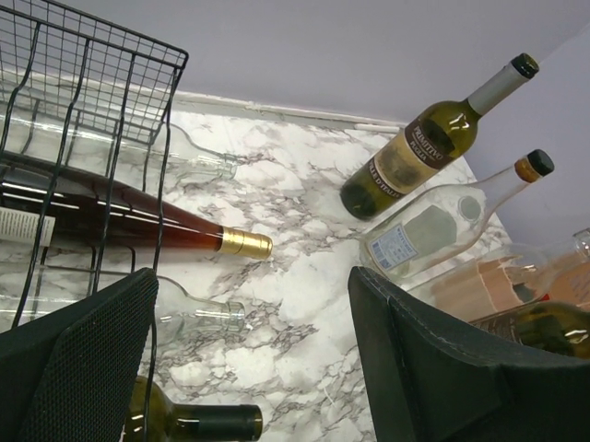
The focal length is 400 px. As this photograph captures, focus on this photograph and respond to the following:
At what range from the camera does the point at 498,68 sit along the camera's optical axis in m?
0.79

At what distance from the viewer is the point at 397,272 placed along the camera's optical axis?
0.55m

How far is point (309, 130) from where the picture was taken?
2.199ft

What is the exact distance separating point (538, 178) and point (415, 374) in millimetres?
412

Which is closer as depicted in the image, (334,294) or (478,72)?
(334,294)

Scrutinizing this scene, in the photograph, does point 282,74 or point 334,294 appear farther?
point 282,74

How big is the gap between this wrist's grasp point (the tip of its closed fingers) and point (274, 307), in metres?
0.33

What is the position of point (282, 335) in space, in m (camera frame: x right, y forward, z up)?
(-0.015, 0.457, -0.132)

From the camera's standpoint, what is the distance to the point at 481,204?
0.47 m

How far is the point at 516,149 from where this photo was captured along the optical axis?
87.1cm

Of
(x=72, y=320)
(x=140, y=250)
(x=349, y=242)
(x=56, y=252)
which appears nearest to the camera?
(x=72, y=320)

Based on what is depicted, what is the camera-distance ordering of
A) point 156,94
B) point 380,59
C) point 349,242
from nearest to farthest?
point 156,94 → point 349,242 → point 380,59

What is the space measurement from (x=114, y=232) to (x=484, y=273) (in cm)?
51.5

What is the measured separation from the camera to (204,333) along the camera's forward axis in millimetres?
408

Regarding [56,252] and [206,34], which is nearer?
[56,252]

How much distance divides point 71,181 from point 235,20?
11.26 inches

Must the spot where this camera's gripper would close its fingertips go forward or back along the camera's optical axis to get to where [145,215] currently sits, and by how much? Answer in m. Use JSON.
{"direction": "forward", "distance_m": 0.222}

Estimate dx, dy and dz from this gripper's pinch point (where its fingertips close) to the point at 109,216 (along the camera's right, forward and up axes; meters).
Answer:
(-0.151, 0.201, 0.024)

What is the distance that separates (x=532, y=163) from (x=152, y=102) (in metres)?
0.46

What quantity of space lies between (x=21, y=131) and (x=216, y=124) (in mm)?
243

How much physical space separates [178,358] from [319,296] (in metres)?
0.20

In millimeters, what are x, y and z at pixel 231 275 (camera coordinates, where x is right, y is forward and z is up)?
(-74, 459, -64)

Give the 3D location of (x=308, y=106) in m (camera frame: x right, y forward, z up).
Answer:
(0.022, 0.689, 0.197)

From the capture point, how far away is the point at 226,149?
1.808 ft

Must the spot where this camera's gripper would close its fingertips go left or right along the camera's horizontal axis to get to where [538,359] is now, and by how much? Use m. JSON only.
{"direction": "right", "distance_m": 0.057}

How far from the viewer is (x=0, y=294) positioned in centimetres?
32.2

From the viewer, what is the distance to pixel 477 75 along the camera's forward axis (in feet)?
2.57
